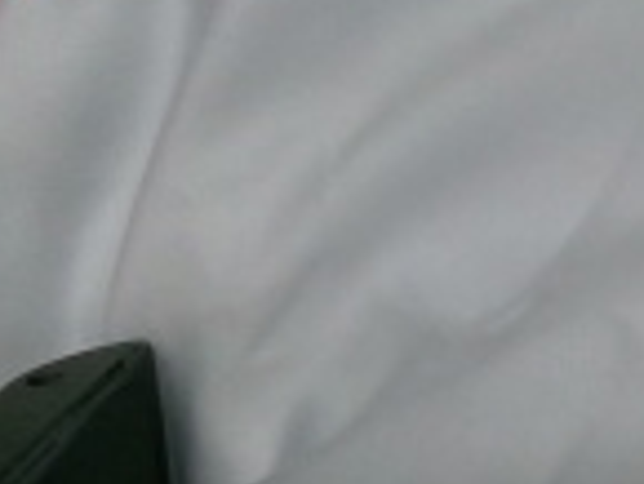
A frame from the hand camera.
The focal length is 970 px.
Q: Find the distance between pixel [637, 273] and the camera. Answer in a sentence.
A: It's 8 cm away.
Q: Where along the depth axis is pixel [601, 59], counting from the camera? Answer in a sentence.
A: The camera is 9 cm from pixel [601, 59].
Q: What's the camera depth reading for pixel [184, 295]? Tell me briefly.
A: Close to 9 cm.
